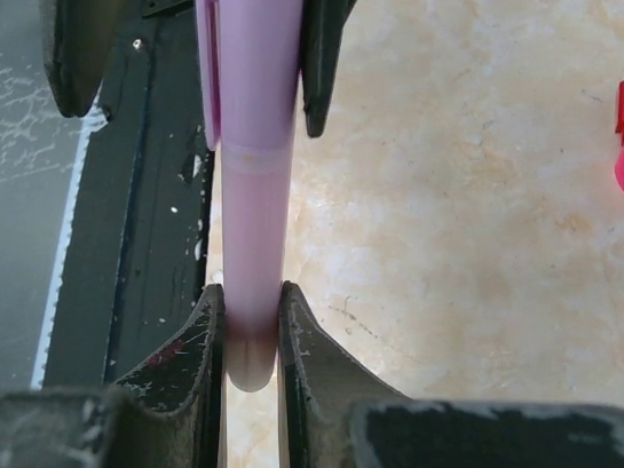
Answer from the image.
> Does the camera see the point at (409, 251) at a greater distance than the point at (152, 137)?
nope
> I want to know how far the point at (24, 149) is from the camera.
around 42.1 cm
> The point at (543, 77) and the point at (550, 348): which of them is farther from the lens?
the point at (543, 77)
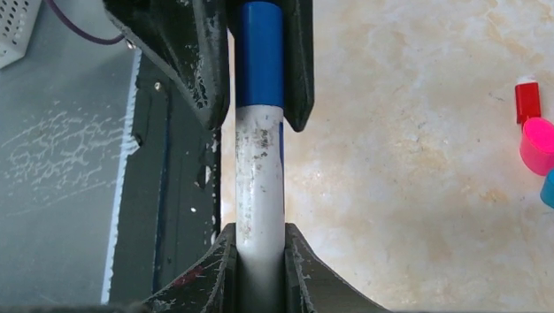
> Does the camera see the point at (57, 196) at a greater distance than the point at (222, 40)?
yep
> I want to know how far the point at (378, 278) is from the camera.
around 25.1 cm
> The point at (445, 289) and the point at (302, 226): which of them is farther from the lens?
the point at (302, 226)
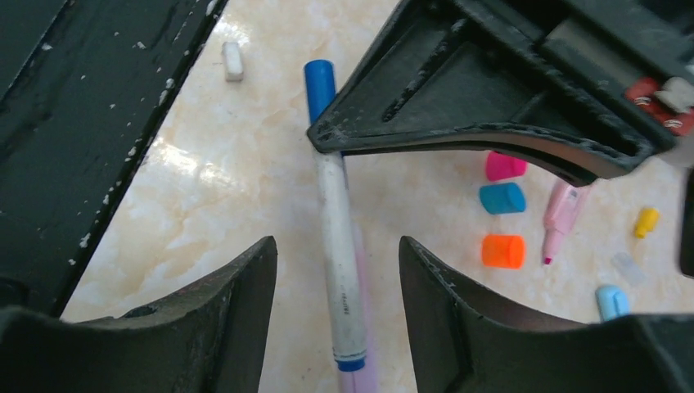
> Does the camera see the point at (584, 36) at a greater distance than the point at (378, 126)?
nope
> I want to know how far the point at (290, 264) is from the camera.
around 23.0 cm
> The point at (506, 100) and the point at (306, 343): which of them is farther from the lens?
the point at (306, 343)
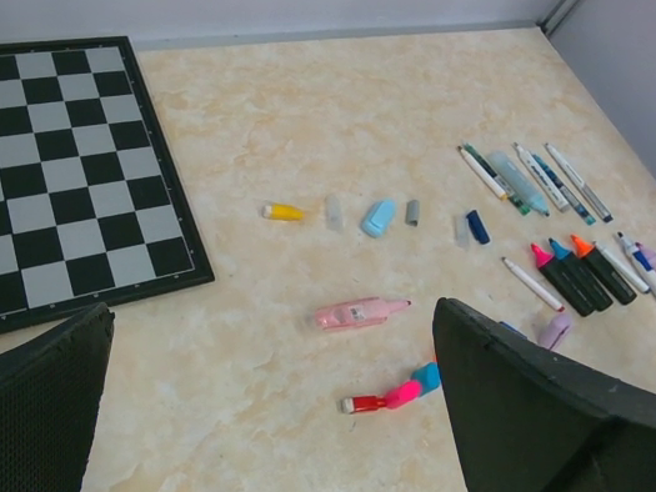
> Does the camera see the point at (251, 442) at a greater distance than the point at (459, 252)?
nope
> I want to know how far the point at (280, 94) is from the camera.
around 65.6 cm
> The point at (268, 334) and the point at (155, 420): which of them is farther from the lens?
the point at (268, 334)
